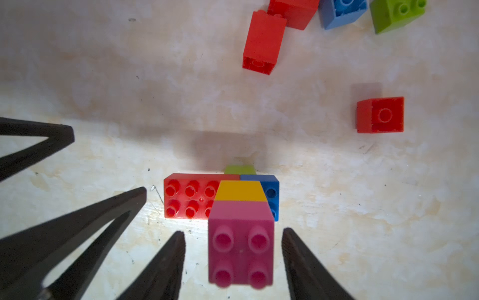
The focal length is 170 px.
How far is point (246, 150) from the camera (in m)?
0.19
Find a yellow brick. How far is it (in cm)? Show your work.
Location: (239, 191)
Endpoints: (217, 190), (263, 191)
Size in the image = √((263 - 217)² + (191 - 190)²) = 46 px
True size ≈ 3.2 cm
Depth = focal length × true size / size in the image = 170 × 3.2 / 46 = 11.8 cm
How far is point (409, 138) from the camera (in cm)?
18.6
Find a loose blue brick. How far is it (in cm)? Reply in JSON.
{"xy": [342, 10], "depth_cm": 16.4}
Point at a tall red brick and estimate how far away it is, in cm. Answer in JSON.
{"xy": [264, 41], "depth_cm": 15.5}
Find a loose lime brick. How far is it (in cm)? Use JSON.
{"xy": [396, 12], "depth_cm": 15.8}
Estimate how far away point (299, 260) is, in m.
0.07
